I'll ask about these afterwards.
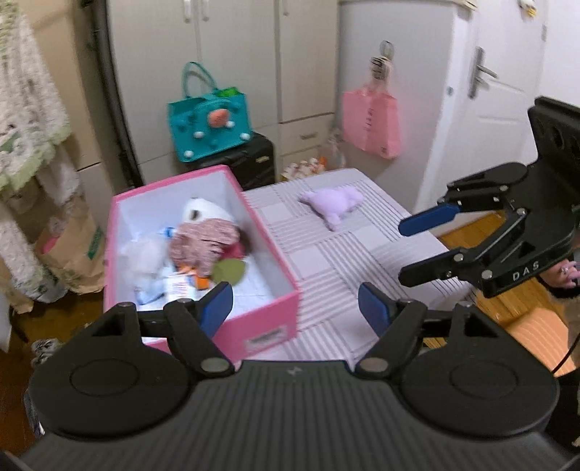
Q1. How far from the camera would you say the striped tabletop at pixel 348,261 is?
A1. 42.4cm

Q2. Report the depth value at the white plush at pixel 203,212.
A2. 40.6cm

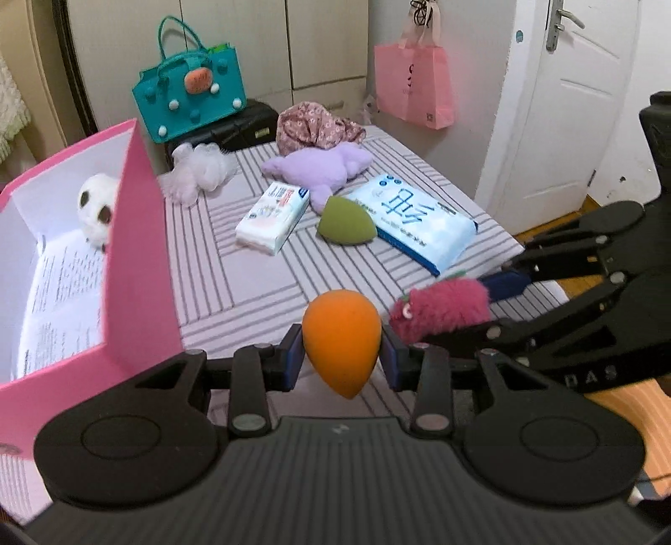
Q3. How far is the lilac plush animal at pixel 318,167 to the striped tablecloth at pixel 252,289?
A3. 14.3cm

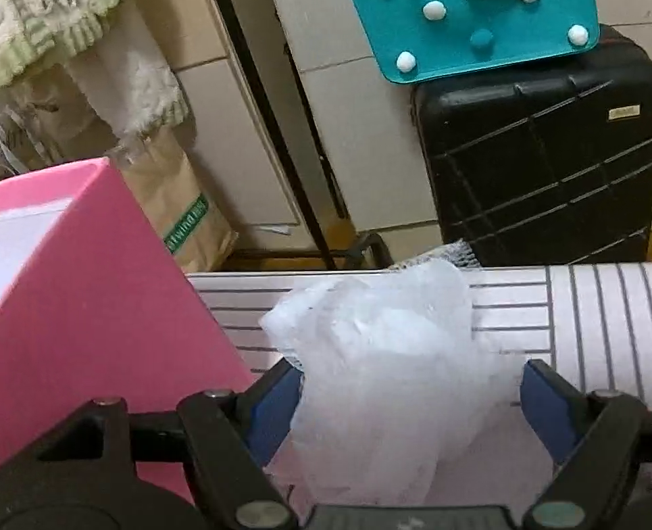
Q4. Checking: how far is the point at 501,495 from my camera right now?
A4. 13.2cm

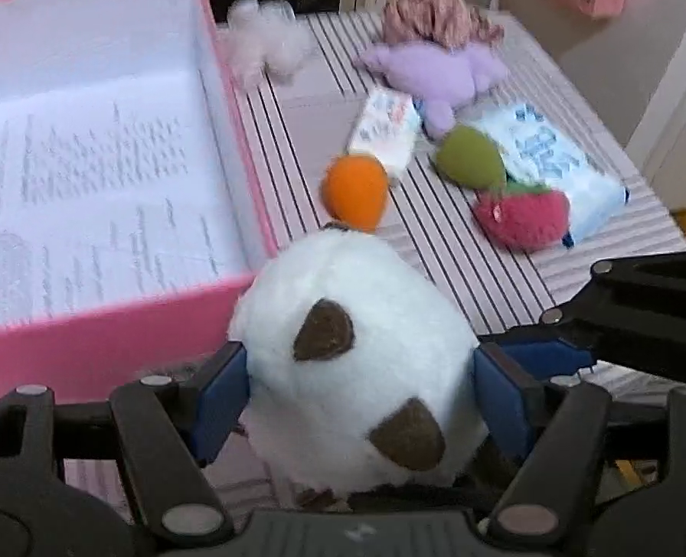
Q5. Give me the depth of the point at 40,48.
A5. 36.2cm

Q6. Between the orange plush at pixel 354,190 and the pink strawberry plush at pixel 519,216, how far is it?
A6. 10.0cm

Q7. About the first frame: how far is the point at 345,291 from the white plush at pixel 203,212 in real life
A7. 24.6cm

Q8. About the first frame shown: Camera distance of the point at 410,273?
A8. 17.2cm

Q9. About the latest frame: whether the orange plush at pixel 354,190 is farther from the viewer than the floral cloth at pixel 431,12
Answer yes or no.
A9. no

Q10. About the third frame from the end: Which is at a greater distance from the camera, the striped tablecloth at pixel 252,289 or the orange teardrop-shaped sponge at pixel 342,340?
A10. the striped tablecloth

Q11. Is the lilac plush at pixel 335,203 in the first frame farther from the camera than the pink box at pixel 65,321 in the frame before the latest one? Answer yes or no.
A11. yes

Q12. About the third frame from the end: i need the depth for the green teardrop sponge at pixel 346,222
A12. 26.1cm

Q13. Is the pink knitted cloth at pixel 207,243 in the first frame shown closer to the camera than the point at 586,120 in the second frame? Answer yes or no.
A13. yes

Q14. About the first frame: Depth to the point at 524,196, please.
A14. 14.7cm

